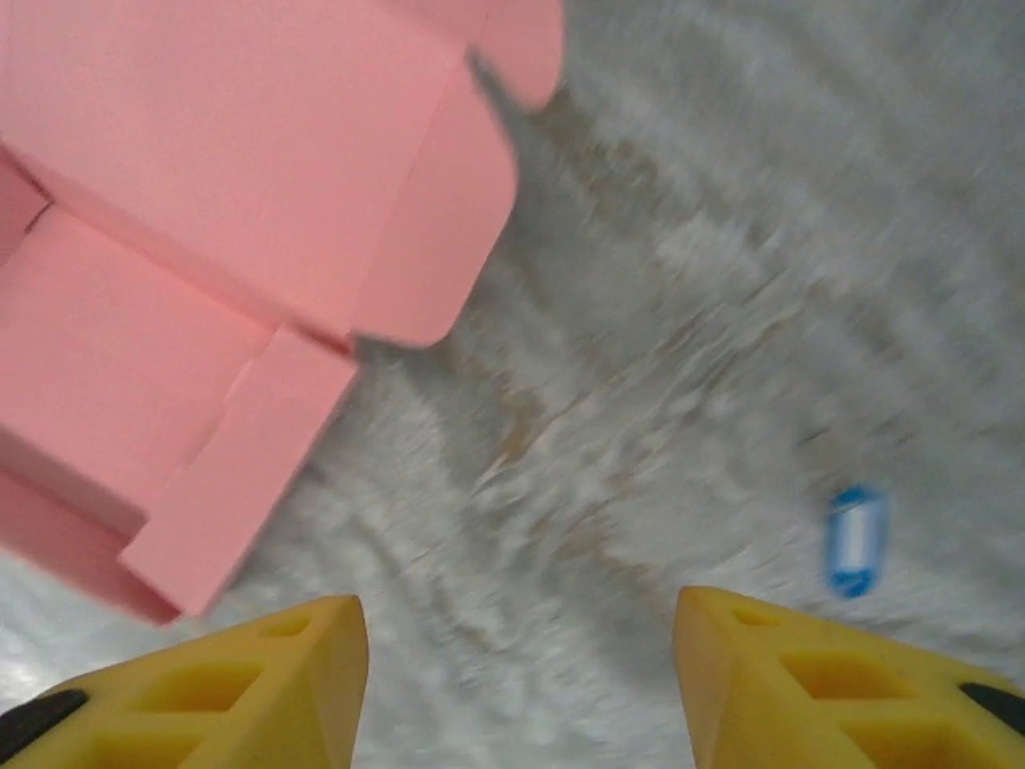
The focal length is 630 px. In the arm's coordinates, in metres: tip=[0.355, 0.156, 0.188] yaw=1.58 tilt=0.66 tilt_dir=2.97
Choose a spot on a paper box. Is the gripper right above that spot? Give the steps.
Paper box: pixel (241, 193)
Spot straight below the gripper: (463, 557)
Error right in the image ≈ -0.077 m
Error up in the image ≈ 0.123 m
Image right, in the arm's axes = (cos(yaw), sin(yaw)) = (cos(1.58), sin(1.58)) = (-0.009, 1.000)
Image up, in the arm's axes = (-sin(yaw), cos(yaw)) = (-1.000, -0.009)
Move = error right × image right + error up × image up = -0.077 × (-0.009, 1.000) + 0.123 × (-1.000, -0.009) = (-0.122, -0.078) m
Target = tip + move = (0.355, 0.156) + (-0.122, -0.078) = (0.233, 0.078) m
Length of the move = √((-0.122)² + (-0.078)²) = 0.145 m
Lined up (within 0.02 m)? 0.145 ≥ 0.02, so no
